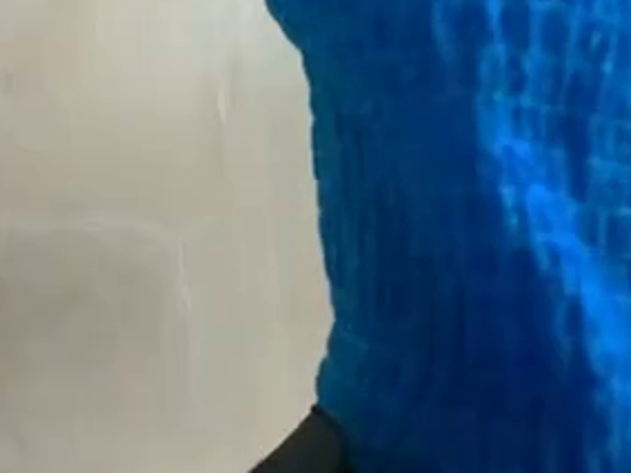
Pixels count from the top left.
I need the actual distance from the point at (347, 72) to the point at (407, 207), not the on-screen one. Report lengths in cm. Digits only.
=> 1.3
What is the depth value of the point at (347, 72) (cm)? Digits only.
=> 6.3
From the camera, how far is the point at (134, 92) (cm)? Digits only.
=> 12.9
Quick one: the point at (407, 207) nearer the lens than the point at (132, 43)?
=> Yep.
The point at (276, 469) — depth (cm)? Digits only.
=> 6.4
